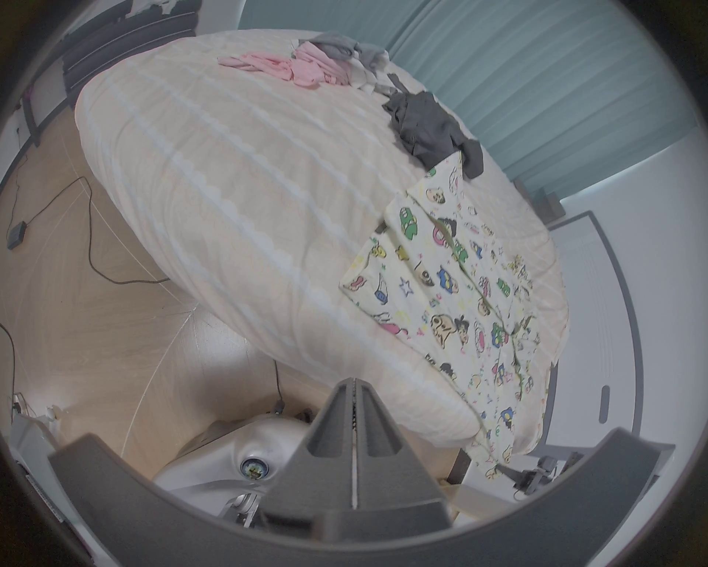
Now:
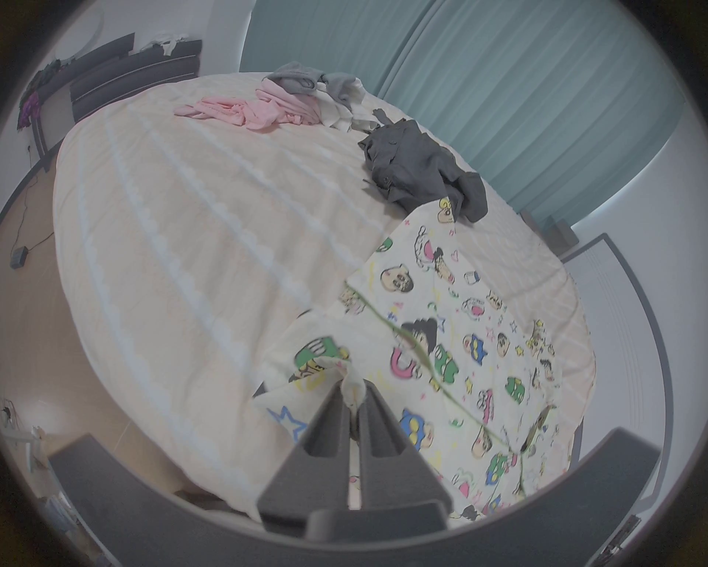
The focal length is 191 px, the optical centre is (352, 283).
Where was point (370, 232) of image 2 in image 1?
[402, 174]
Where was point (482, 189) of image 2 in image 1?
[480, 153]
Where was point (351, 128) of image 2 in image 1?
[374, 91]
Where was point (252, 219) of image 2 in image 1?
[326, 153]
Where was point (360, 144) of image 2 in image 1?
[383, 106]
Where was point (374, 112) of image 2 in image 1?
[389, 77]
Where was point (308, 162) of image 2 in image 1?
[351, 118]
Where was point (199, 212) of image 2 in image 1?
[285, 143]
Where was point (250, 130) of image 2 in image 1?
[298, 85]
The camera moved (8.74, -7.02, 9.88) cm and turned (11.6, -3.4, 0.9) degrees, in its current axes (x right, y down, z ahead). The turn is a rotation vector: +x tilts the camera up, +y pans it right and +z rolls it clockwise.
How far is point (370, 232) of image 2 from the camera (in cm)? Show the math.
In image 1: (402, 174)
Lens distortion: too large to triangulate
Depth ~ 25.8 cm
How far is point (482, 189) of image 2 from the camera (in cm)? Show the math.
In image 1: (480, 153)
Lens distortion: too large to triangulate
Depth ~ 35.3 cm
